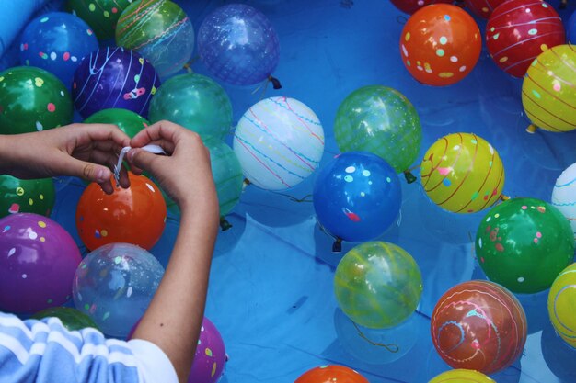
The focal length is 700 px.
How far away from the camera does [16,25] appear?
280 cm

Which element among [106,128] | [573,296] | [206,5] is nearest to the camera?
[106,128]

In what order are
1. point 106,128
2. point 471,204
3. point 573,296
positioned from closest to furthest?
point 106,128 < point 573,296 < point 471,204

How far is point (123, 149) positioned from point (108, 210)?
1.10m

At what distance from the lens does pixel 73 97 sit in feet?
8.76

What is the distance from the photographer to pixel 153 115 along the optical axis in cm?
263

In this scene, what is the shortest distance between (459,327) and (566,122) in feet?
3.31

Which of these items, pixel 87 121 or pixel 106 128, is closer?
pixel 106 128

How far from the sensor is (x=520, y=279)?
2.31 m

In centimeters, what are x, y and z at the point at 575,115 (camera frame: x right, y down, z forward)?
(107, -28, 260)

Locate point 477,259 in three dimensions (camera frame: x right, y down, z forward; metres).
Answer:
(0.68, 0.25, 2.52)

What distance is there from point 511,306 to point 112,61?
65.1 inches

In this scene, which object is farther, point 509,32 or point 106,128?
point 509,32

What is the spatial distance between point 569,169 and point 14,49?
2198 millimetres

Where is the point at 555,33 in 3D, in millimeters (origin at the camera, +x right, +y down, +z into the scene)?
(1076, -637, 2805)

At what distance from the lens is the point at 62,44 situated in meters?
2.71

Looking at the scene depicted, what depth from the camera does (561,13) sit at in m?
3.23

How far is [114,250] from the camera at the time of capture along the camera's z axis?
7.02 ft

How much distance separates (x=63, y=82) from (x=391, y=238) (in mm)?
1444

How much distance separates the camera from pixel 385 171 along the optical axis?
94.2 inches

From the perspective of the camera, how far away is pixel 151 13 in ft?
9.18

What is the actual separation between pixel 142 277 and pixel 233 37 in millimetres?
1102

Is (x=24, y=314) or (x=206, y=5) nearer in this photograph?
(x=24, y=314)
